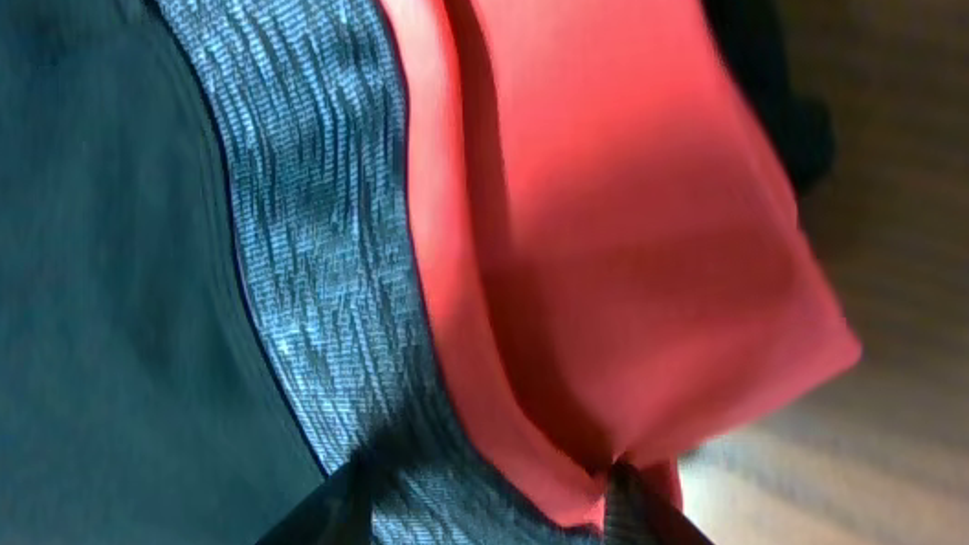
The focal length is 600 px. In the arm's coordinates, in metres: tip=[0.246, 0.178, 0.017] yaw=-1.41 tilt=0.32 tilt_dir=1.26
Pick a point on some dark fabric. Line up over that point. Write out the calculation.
Dark fabric: at (764, 76)
Going straight down, the gripper lands at: (517, 448)
Gap right in the image ≈ 0.036 m
Gap up in the image ≈ 0.067 m
Image right, in the arm's axes = (cos(yaw), sin(yaw)) = (cos(-1.41), sin(-1.41)) = (0.160, -0.987)
Image up, in the arm's axes = (-sin(yaw), cos(yaw)) = (0.987, 0.160)
Move = gap right * image right + gap up * image up = 0.036 * (0.160, -0.987) + 0.067 * (0.987, 0.160) = (0.072, -0.025) m
Goal = tip + move = (0.246, 0.178) + (0.072, -0.025) = (0.318, 0.153) m
Length of the move = sqrt(0.072^2 + (-0.025)^2) = 0.076 m
Lined up before the move (within 0.02 m)? 0.076 >= 0.02, so no
